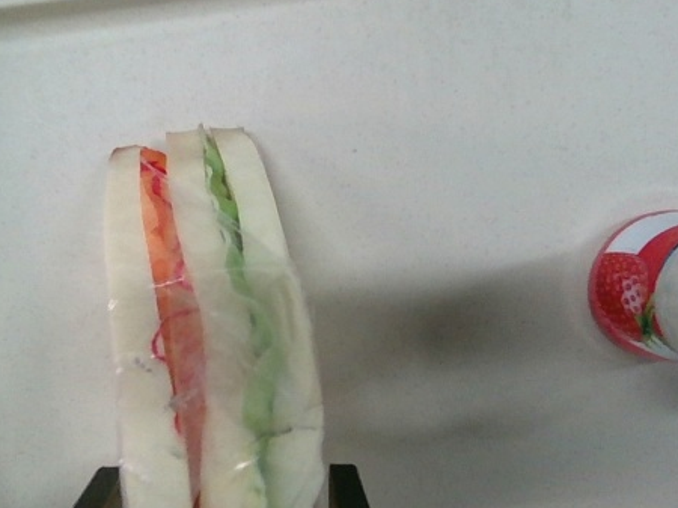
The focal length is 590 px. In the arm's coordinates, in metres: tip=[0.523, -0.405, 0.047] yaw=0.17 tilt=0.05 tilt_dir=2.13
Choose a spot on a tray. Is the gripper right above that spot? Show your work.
Tray: at (463, 106)
Spot straight below the gripper: (221, 464)
Error right in the picture ≈ 0.078 m
Error up in the picture ≈ 0.102 m
Picture right, in the arm's axes = (cos(yaw), sin(yaw)) = (cos(0.17), sin(0.17)) = (0.986, 0.169)
Picture up, in the arm's axes = (-sin(yaw), cos(yaw)) = (-0.169, 0.986)
Move = error right × picture right + error up × picture up = 0.078 × (0.986, 0.169) + 0.102 × (-0.169, 0.986) = (0.060, 0.114) m
Goal = tip + move = (0.523, -0.405) + (0.060, 0.114) = (0.583, -0.291) m
Length of the move = √(0.060² + 0.114²) = 0.129 m
Lined up (within 0.02 m)? 0.129 ≥ 0.02, so no
